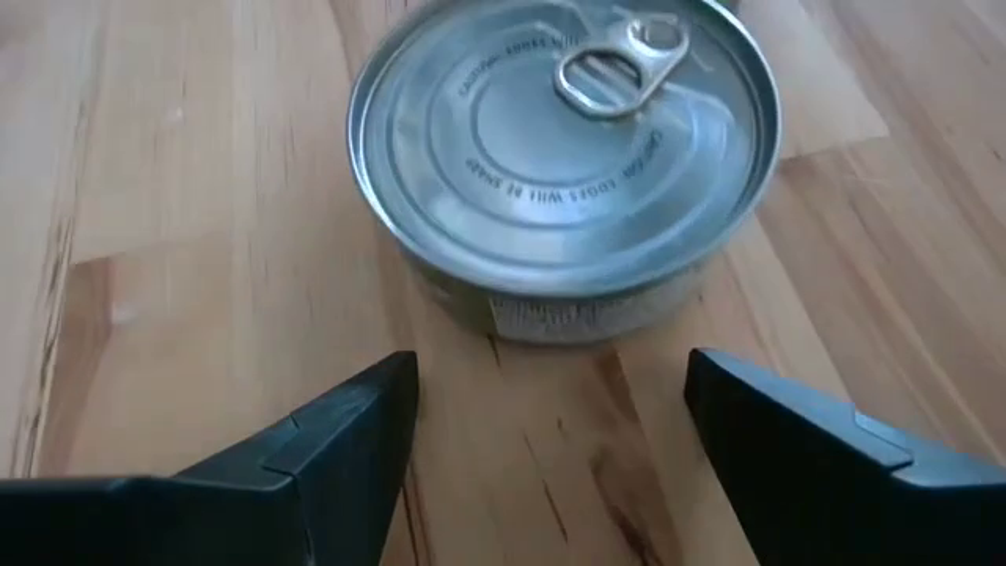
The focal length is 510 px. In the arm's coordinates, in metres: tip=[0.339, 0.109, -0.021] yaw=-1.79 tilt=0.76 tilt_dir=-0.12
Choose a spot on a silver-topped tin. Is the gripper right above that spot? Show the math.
Silver-topped tin: pixel (566, 164)
Where the gripper would land: (562, 371)
Offset right in the image ≈ 0.003 m
Offset up in the image ≈ 0.025 m
Image right, in the arm's axes = (cos(yaw), sin(yaw)) = (cos(-1.79), sin(-1.79)) = (-0.217, -0.976)
Image up, in the arm's axes = (-sin(yaw), cos(yaw)) = (0.976, -0.217)
Move = offset right · image right + offset up · image up = 0.003 · (-0.217, -0.976) + 0.025 · (0.976, -0.217) = (0.024, -0.008) m
New position = tip + move = (0.339, 0.109) + (0.024, -0.008) = (0.363, 0.101) m
Distance to move = √(0.024² + (-0.008)²) = 0.025 m
Lined up (within 0.02 m)? 0.025 ≥ 0.02, so no
